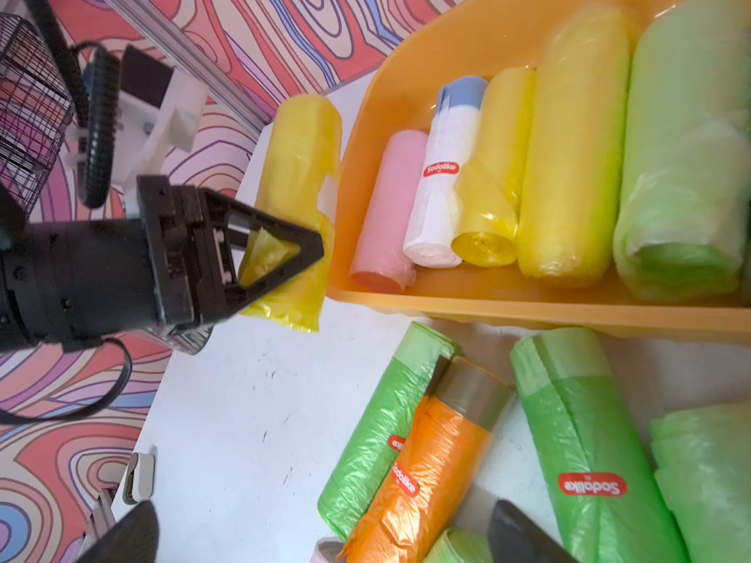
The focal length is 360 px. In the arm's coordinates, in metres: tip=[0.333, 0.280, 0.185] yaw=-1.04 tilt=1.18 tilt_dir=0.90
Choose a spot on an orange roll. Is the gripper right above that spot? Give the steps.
Orange roll: pixel (437, 465)
Spot straight below the gripper: (523, 547)
Error right in the image ≈ -0.027 m
Error up in the image ≈ 0.039 m
Image right, in the arm's axes = (cos(yaw), sin(yaw)) = (cos(-1.04), sin(-1.04)) = (0.506, -0.862)
Image up, in the arm's axes = (-sin(yaw), cos(yaw)) = (0.862, 0.506)
Move = error right × image right + error up × image up = -0.027 × (0.506, -0.862) + 0.039 × (0.862, 0.506) = (0.020, 0.043) m
Goal = tip + move = (0.333, 0.280) + (0.020, 0.043) = (0.353, 0.323) m
Length of the move = √(0.020² + 0.043²) = 0.047 m
Lined up (within 0.02 m)? 0.047 ≥ 0.02, so no
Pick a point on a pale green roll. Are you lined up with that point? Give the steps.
Pale green roll: pixel (691, 164)
Spot straight below the gripper: (523, 547)
Error right in the image ≈ 0.130 m
Error up in the image ≈ 0.135 m
Image right, in the arm's axes = (cos(yaw), sin(yaw)) = (cos(-1.04), sin(-1.04)) = (0.506, -0.862)
Image up, in the arm's axes = (-sin(yaw), cos(yaw)) = (0.862, 0.506)
Move = error right × image right + error up × image up = 0.130 × (0.506, -0.862) + 0.135 × (0.862, 0.506) = (0.182, -0.044) m
Goal = tip + move = (0.333, 0.280) + (0.182, -0.044) = (0.515, 0.236) m
Length of the move = √(0.182² + (-0.044)²) = 0.187 m
Lined up (within 0.02 m)? 0.187 ≥ 0.02, so no
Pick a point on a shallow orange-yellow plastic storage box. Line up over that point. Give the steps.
Shallow orange-yellow plastic storage box: pixel (490, 35)
Spot straight below the gripper: (523, 547)
Error right in the image ≈ 0.088 m, after correcting for the viewing angle (in raw pixels, the point is left of the landing spot)
Error up in the image ≈ 0.337 m
Image right, in the arm's axes = (cos(yaw), sin(yaw)) = (cos(-1.04), sin(-1.04)) = (0.506, -0.862)
Image up, in the arm's axes = (-sin(yaw), cos(yaw)) = (0.862, 0.506)
Move = error right × image right + error up × image up = 0.088 × (0.506, -0.862) + 0.337 × (0.862, 0.506) = (0.335, 0.095) m
Goal = tip + move = (0.333, 0.280) + (0.335, 0.095) = (0.668, 0.375) m
Length of the move = √(0.335² + 0.095²) = 0.348 m
Already lined up (within 0.02 m)? 0.348 ≥ 0.02, so no
